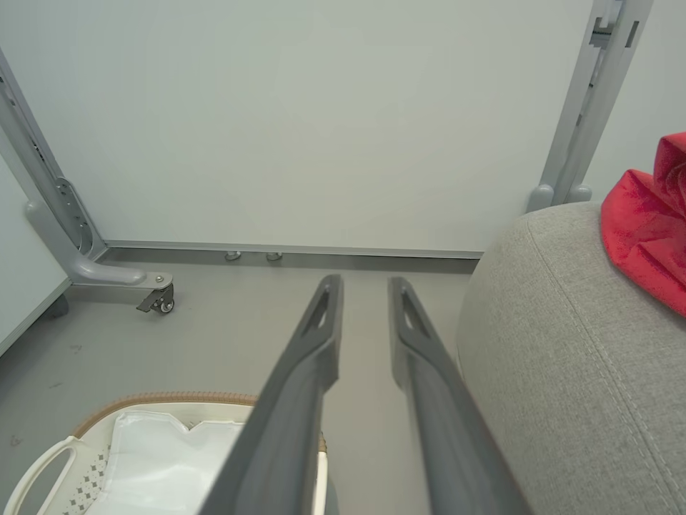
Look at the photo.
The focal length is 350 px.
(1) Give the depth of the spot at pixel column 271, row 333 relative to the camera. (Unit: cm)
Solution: 69.1cm.
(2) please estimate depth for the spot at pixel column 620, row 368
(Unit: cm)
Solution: 22.7cm.
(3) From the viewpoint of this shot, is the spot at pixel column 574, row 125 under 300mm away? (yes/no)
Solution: No.
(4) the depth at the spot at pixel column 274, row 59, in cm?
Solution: 55.7cm.
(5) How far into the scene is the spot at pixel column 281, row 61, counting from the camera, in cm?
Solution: 55.8cm.
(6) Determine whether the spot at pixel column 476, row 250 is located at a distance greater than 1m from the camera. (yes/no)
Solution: No.
